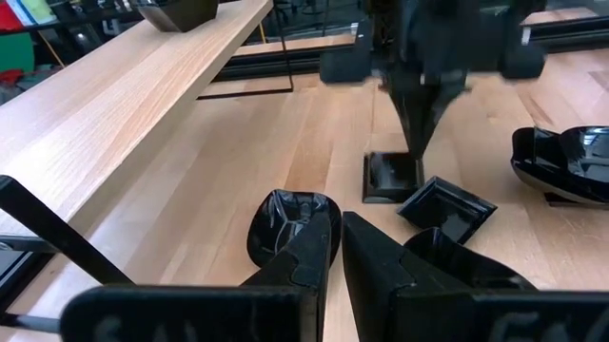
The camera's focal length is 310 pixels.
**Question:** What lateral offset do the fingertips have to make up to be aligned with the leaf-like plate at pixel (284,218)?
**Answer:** 1.2 inches left or so.

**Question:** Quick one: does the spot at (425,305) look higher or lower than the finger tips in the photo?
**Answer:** The spot at (425,305) is lower in the photo.

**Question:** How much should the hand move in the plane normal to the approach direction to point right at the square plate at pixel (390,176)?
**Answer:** To center the square plate at pixel (390,176) on the tool axis, the gripper moves 3.0 inches right and 2.3 inches down.

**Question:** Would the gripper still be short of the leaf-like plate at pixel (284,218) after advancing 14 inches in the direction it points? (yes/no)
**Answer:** No

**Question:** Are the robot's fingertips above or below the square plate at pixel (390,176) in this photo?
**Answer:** In the photo, the robot's fingertips are below the square plate at pixel (390,176).

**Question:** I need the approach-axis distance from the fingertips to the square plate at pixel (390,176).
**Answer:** The square plate at pixel (390,176) is 8.2 inches ahead.

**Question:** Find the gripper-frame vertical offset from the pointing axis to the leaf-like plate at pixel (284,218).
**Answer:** The TCP, moving up or down in the gripper's frame to center on the leaf-like plate at pixel (284,218), needs to go 3.2 inches down.

